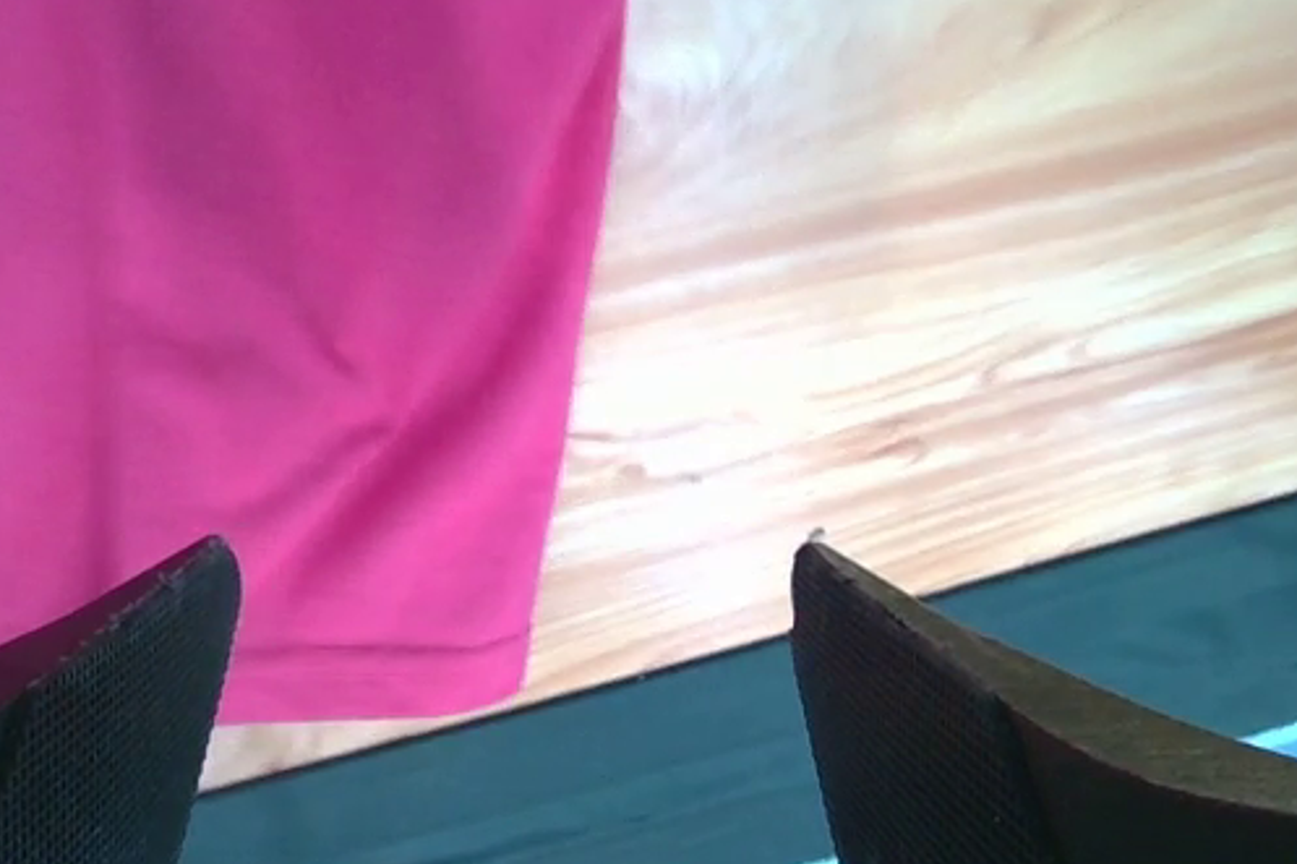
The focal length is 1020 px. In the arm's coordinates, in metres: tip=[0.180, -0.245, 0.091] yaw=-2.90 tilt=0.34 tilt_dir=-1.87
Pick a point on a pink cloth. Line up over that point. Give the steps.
Pink cloth: at (139, 150)
Where the gripper would land: (445, 326)
Error right in the picture ≈ -0.055 m
Error up in the picture ≈ 0.041 m
Picture right, in the arm's axes = (cos(yaw), sin(yaw)) = (cos(-2.90), sin(-2.90)) = (-0.971, -0.239)
Picture up, in the arm's axes = (-sin(yaw), cos(yaw)) = (0.239, -0.971)
Move = error right × picture right + error up × picture up = -0.055 × (-0.971, -0.239) + 0.041 × (0.239, -0.971) = (0.063, -0.027) m
Target = tip + move = (0.180, -0.245) + (0.063, -0.027) = (0.243, -0.272) m
Length of the move = √(0.063² + (-0.027)²) = 0.069 m
Already lined up (within 0.02 m)? 0.069 ≥ 0.02, so no
